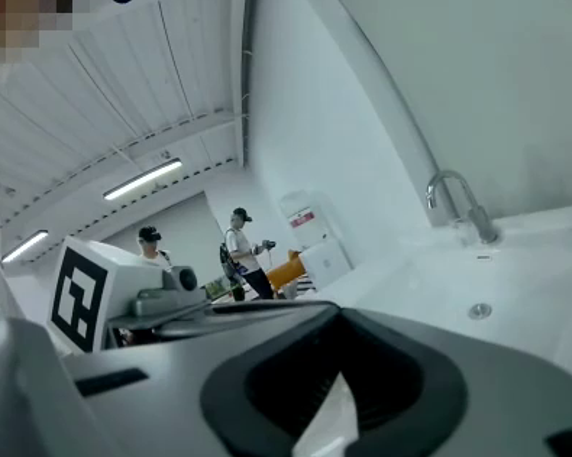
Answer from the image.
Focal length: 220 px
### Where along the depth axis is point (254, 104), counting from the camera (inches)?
The camera is 87.5 in from point (254, 104).

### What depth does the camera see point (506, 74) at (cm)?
It's roughly 31.6 cm from the lens.

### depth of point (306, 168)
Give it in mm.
Maybe 1660 mm.

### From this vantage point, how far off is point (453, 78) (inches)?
That's 18.7 in.

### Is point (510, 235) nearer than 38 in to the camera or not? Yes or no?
Yes

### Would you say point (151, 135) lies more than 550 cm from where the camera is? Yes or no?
No

